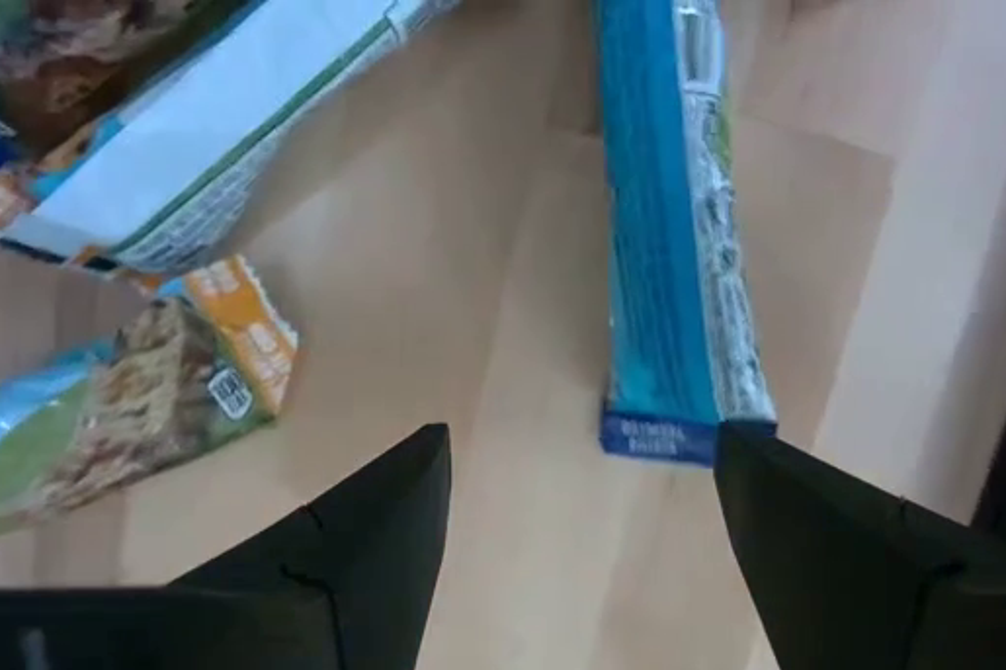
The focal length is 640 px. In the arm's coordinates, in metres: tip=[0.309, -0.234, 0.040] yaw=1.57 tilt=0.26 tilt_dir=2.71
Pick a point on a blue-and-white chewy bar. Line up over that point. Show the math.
Blue-and-white chewy bar: pixel (686, 370)
Spot straight below the gripper: (559, 399)
Offset right in the image ≈ 0.023 m
Offset up in the image ≈ 0.011 m
Image right, in the arm's axes = (cos(yaw), sin(yaw)) = (cos(1.57), sin(1.57)) = (0.001, 1.000)
Image up, in the arm's axes = (-sin(yaw), cos(yaw)) = (-1.000, 0.001)
Move = offset right × image right + offset up × image up = 0.023 × (0.001, 1.000) + 0.011 × (-1.000, 0.001) = (-0.011, 0.023) m
New position = tip + move = (0.309, -0.234) + (-0.011, 0.023) = (0.298, -0.211) m
Length of the move = √((-0.011)² + 0.023²) = 0.025 m
Lined up already (within 0.02 m)? 0.025 ≥ 0.02, so no
